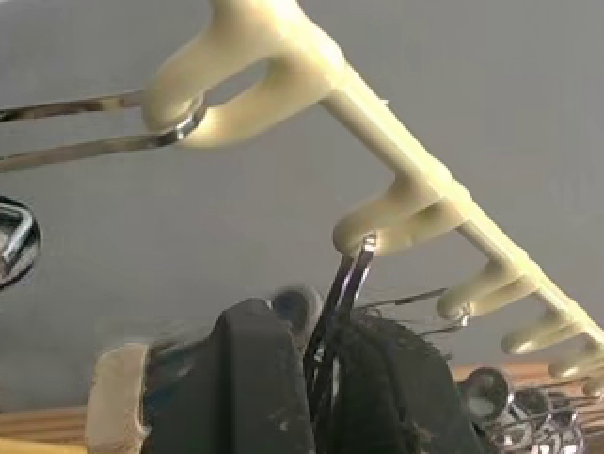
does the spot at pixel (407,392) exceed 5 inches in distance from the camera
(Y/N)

N

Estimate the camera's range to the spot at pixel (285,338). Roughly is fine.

8 centimeters

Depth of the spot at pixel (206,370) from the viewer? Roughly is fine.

8 centimeters

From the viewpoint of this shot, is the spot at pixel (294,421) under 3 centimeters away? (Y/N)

N

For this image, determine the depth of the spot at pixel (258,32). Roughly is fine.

9 centimeters

